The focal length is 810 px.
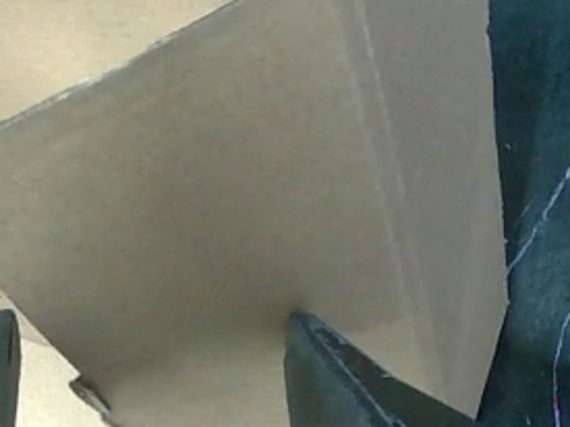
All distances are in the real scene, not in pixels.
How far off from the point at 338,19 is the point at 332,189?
30mm

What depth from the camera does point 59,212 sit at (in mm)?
118

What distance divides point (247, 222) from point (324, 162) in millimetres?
15

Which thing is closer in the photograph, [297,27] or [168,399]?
[297,27]

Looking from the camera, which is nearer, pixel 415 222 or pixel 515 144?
pixel 415 222

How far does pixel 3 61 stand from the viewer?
0.872ft

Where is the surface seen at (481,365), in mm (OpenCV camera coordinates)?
(55, 43, 241)

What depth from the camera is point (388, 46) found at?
4.98 inches

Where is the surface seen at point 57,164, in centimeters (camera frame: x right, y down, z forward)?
(-3.3, -0.7, 11.3)

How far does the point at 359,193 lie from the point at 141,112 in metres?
0.04

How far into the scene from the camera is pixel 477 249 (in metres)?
0.21

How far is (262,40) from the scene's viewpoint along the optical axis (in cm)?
11.1

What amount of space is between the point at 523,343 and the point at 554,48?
93mm

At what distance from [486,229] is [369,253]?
0.07 meters

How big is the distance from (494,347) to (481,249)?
5.5 cm

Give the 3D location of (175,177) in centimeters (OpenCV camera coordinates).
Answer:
(-1.7, -0.5, 12.1)

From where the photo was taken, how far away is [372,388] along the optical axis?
10.6 centimetres

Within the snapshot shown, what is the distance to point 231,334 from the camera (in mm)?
149

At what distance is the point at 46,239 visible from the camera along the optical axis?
121 millimetres

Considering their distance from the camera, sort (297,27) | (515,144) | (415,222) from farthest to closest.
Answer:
(515,144) > (415,222) > (297,27)

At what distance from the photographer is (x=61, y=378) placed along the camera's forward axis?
0.33m

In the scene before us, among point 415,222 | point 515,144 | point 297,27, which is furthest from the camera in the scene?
point 515,144
